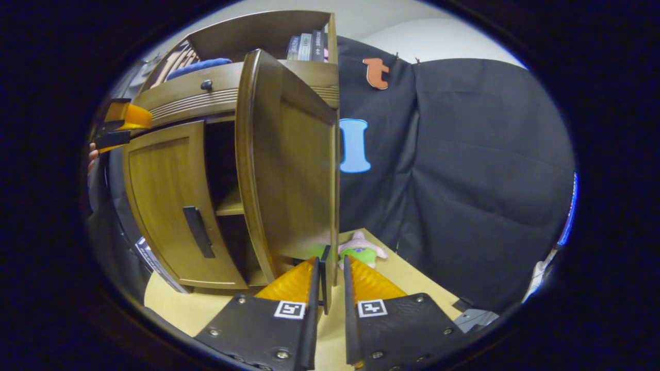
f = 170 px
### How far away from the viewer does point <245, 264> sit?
43.8 cm

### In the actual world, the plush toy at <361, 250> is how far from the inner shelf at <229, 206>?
46.5 cm

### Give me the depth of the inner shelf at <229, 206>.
31.4 cm

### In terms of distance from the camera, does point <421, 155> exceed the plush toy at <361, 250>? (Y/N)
Y

